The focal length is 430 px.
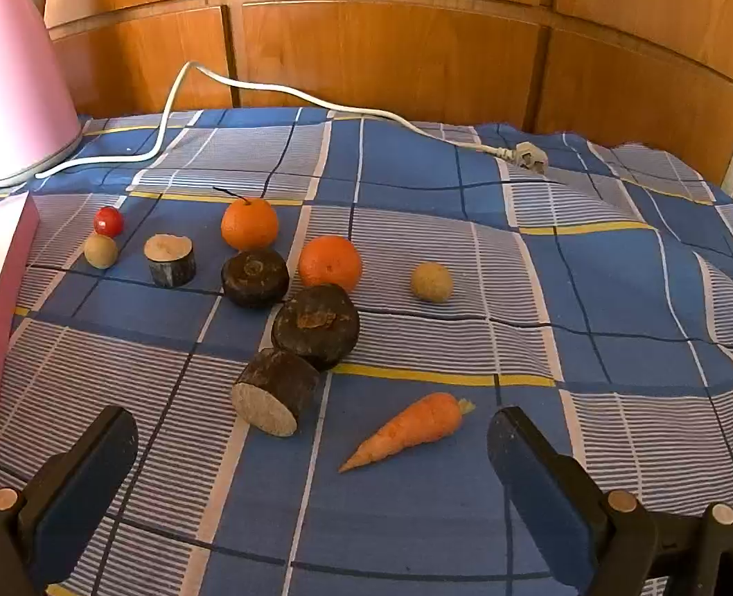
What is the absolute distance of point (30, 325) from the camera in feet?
0.709

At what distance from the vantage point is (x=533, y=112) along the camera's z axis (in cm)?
47.9

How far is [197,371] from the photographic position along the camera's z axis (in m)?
0.212

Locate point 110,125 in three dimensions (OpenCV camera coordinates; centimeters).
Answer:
(-32.5, -22.4, 44.4)

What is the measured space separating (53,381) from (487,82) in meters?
0.524

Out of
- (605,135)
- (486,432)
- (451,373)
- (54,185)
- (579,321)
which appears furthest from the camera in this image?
(605,135)

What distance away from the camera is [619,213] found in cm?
30.9

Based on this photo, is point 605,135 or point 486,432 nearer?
point 486,432

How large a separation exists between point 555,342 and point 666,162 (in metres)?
0.417

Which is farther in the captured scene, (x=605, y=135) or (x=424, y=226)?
(x=605, y=135)

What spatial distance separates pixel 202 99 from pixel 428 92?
29.1 centimetres

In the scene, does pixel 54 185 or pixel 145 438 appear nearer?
pixel 145 438

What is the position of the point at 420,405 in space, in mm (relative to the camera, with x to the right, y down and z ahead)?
(25, 49, 191)

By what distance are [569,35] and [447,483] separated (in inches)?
19.68

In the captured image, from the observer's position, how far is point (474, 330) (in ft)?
0.824

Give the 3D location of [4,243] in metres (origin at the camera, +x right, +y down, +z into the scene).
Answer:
(-0.312, -0.045, 0.269)

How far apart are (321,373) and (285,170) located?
22.6cm

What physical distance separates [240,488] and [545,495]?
13.6 cm

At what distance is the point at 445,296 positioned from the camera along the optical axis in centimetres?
26.1

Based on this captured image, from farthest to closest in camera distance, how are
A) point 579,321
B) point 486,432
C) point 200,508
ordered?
point 579,321, point 486,432, point 200,508

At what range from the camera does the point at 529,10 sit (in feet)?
1.280

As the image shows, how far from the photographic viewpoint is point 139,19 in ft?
1.321

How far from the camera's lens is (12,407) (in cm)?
17.1
